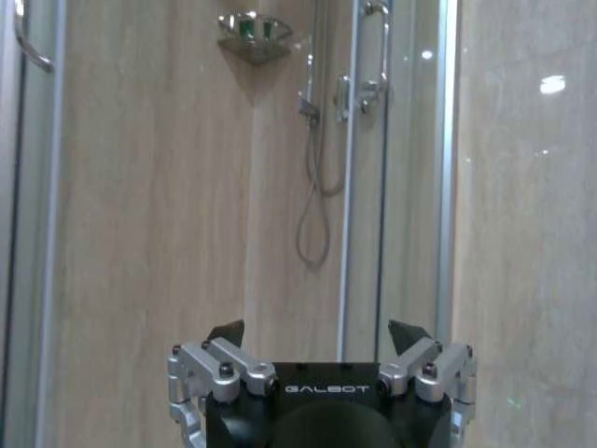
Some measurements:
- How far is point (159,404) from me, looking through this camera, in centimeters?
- 113 cm
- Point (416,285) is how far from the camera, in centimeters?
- 90 cm
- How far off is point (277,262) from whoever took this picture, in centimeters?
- 127 cm
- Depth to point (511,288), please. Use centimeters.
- 76 cm
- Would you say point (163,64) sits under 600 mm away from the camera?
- No
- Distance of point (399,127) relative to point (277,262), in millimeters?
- 623 mm
